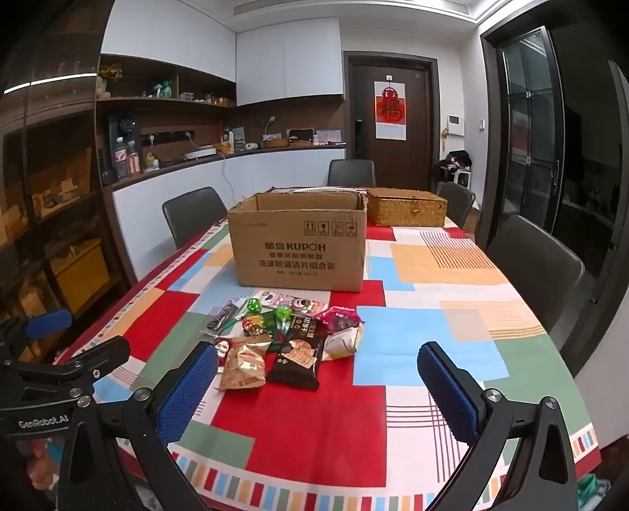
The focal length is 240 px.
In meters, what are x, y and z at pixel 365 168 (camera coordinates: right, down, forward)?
(0.379, -0.823, 1.792)

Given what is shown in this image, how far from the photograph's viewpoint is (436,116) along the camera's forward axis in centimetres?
185.0

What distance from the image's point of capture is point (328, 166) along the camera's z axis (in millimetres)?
2038

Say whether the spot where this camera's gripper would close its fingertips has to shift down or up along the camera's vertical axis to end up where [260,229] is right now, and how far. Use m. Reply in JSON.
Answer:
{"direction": "up", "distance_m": 0.104}

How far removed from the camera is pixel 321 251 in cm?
38.9

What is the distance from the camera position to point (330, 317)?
0.327 meters

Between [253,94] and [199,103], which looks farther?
[253,94]

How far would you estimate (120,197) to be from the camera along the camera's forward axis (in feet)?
2.565

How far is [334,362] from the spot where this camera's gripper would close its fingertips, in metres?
0.183

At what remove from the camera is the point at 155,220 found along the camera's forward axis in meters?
1.033

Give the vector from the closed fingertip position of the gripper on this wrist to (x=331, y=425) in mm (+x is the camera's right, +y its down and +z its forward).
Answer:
(13, 123, 85)

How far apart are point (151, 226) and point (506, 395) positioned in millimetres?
1408

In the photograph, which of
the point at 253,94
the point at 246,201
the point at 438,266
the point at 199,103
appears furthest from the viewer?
the point at 253,94

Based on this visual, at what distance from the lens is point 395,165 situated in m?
2.349

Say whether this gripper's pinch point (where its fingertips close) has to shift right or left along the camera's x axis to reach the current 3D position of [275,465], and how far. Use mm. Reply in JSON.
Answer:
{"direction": "left", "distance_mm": 42}

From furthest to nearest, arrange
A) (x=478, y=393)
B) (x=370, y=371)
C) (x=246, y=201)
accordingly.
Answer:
(x=246, y=201) > (x=370, y=371) > (x=478, y=393)

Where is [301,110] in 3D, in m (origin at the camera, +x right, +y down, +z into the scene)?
(-0.161, -1.592, 2.019)

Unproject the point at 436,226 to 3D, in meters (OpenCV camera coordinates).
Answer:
(0.391, -0.147, 0.725)

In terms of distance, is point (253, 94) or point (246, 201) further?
point (253, 94)

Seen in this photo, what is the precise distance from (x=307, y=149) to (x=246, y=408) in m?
2.147

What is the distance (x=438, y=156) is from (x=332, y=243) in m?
2.350

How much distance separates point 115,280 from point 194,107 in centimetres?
154.0

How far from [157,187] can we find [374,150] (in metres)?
2.109

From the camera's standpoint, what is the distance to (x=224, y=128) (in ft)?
7.070

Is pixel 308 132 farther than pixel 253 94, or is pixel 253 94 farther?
pixel 308 132

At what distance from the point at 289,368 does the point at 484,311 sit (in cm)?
34.1

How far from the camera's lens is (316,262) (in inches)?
15.75
